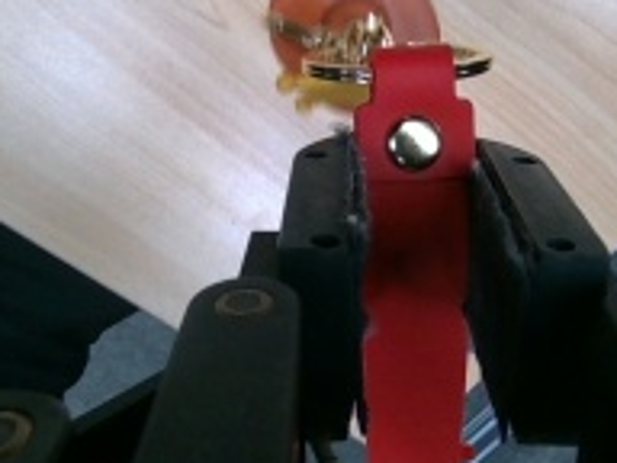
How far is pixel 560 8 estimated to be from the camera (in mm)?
304

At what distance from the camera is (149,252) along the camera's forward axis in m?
0.344

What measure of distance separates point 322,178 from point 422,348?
3.7 centimetres

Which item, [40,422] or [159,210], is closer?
[40,422]

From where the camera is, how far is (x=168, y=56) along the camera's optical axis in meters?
0.300

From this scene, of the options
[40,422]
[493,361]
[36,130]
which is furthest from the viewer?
[36,130]

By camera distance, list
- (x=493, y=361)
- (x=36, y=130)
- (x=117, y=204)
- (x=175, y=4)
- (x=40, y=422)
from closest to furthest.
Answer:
(x=40, y=422), (x=493, y=361), (x=175, y=4), (x=36, y=130), (x=117, y=204)

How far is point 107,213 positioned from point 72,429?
0.919 ft

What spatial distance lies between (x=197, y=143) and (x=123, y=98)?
0.037 m

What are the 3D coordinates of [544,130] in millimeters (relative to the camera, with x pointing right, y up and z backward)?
(116, 49, -331)

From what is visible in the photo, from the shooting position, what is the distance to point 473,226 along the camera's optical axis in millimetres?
98

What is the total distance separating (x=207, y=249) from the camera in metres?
0.346

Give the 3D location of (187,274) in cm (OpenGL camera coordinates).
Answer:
(-5.8, -2.1, -35.2)

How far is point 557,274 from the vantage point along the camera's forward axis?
0.241ft

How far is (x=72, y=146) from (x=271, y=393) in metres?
0.278

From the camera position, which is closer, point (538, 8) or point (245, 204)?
point (538, 8)

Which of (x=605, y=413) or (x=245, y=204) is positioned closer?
(x=605, y=413)

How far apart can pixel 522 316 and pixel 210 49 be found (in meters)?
0.249

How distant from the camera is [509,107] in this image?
1.063 feet

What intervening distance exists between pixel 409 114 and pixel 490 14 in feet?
0.763

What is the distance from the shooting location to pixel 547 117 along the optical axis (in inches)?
12.93

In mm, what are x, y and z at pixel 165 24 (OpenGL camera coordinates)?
(-60, 88, -293)

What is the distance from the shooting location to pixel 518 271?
0.076 m
